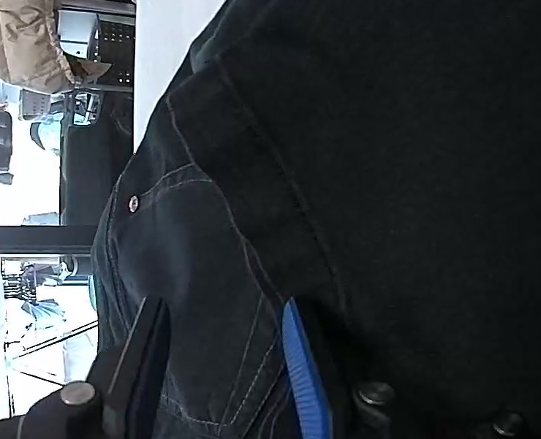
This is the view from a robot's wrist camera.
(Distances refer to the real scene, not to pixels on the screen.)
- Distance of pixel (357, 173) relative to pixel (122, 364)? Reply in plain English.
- The distance is about 2.7 in.
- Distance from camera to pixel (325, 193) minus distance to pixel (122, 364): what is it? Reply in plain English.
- I'd say 1.1 in.
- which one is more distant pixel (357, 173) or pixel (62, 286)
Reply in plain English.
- Pixel (62, 286).
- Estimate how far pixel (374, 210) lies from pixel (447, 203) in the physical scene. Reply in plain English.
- About 0.8 in apart.
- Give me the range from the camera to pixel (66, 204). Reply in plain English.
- Roughly 51.6 in from the viewpoint.
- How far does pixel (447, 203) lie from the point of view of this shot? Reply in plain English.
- About 3.5 in.
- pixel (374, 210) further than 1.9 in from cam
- Yes
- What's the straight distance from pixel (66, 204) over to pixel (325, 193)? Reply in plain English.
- Roughly 53.6 in in a straight line.
